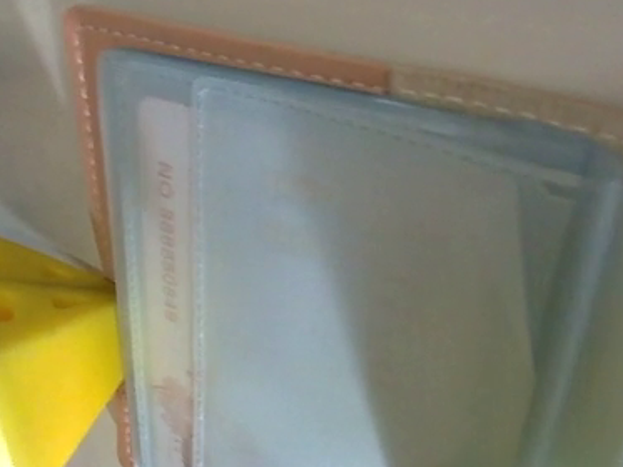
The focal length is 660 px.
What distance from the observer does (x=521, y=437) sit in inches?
3.34

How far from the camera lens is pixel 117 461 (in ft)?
0.52

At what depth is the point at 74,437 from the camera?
11.4 centimetres

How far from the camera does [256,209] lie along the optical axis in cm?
9.8

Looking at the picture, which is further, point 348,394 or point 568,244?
point 348,394

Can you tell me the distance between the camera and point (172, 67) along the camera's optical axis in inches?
3.93

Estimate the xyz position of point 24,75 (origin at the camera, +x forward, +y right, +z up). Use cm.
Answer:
(12.9, -5.5, 3.0)

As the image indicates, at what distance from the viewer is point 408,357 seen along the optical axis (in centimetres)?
9.1

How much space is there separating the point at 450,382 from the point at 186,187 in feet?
0.17

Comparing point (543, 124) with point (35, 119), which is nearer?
point (543, 124)

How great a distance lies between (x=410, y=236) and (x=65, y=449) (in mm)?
73

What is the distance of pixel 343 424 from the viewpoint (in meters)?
0.10

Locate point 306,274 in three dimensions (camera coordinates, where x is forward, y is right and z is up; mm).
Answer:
(97, -1, -6)

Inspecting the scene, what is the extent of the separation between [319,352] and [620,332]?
4.3cm

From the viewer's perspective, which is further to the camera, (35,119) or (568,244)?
(35,119)

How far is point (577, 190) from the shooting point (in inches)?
2.86

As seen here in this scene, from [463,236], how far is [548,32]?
25 mm

